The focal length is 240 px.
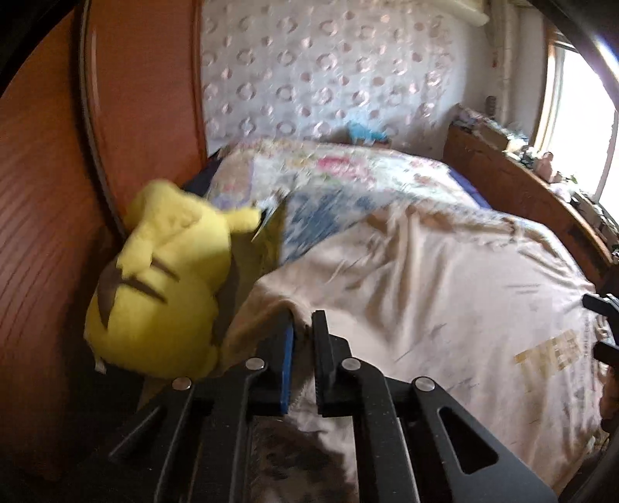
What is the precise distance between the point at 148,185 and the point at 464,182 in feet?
5.24

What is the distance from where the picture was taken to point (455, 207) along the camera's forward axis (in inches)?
13.49

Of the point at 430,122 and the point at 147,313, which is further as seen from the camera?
the point at 430,122

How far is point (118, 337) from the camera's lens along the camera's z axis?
0.24 metres

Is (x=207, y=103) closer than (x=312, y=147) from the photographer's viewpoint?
No

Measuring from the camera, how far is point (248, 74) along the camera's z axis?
4.715 ft

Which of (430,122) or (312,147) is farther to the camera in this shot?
(430,122)

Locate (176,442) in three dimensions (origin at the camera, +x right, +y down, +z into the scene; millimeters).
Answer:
(-32, 46, 42)

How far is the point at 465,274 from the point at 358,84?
1986 millimetres

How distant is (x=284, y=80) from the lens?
1503mm

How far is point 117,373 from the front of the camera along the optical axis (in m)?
0.27

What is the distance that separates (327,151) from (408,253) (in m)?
1.16

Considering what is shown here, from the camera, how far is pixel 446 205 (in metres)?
0.34

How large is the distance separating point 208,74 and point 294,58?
0.69m

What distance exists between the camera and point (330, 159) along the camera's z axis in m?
1.15

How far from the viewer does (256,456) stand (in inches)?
4.16

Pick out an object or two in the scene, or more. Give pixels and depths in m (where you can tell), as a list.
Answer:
- beige T-shirt [445,301]: 0.197 m
- yellow plush toy [162,294]: 0.308 m
- wooden cabinet [522,193]

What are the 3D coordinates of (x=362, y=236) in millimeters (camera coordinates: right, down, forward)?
(64, -26, 256)
